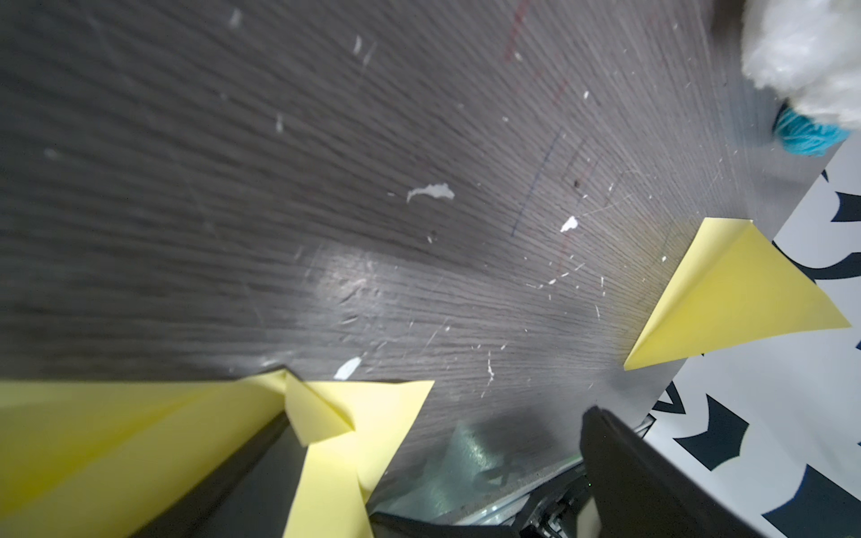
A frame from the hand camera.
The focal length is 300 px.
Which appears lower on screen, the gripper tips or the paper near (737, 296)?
In the picture, the gripper tips appear lower than the paper near (737, 296).
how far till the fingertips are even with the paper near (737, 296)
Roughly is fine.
The paper near (737, 296) is 16 cm ahead.
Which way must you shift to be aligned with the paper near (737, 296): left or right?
My answer: right.
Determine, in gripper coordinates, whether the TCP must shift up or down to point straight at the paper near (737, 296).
Move the gripper down.
